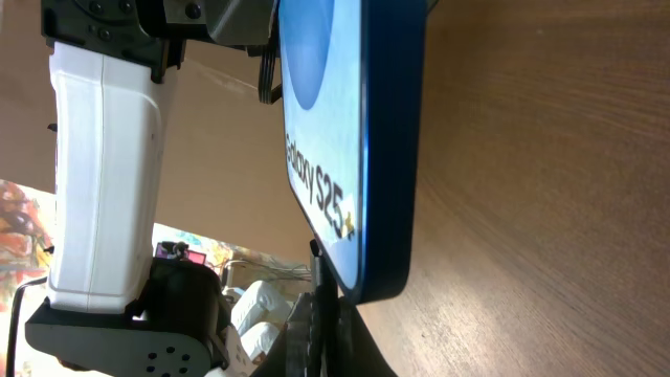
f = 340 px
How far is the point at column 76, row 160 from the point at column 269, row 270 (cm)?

About 218.5cm, straight-line.

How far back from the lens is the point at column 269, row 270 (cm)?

Roughly 229.9cm.

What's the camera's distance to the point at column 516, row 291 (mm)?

Close to 341mm.

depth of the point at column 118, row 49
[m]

0.188m or so.

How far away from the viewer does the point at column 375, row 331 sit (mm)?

550mm.

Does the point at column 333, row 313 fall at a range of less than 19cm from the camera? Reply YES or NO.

YES

